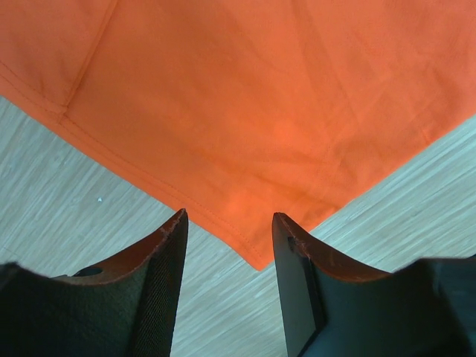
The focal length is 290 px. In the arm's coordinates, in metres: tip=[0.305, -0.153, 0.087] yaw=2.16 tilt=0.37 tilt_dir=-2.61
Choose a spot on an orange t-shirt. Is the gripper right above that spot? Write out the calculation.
Orange t-shirt: at (243, 111)
Spot straight below the gripper: (230, 156)
Offset right in the image ≈ 0.009 m
Offset up in the image ≈ 0.034 m
Image right, in the arm's axes = (cos(yaw), sin(yaw)) = (cos(2.16), sin(2.16)) = (-0.556, 0.831)
Image up, in the arm's axes = (-sin(yaw), cos(yaw)) = (-0.831, -0.556)
Move = offset right × image right + offset up × image up = 0.009 × (-0.556, 0.831) + 0.034 × (-0.831, -0.556) = (-0.033, -0.011) m
Goal = tip + move = (0.305, -0.153) + (-0.033, -0.011) = (0.272, -0.164) m
Distance to move = √((-0.033)² + (-0.011)²) = 0.035 m
Lined up (within 0.02 m)? 0.035 ≥ 0.02, so no
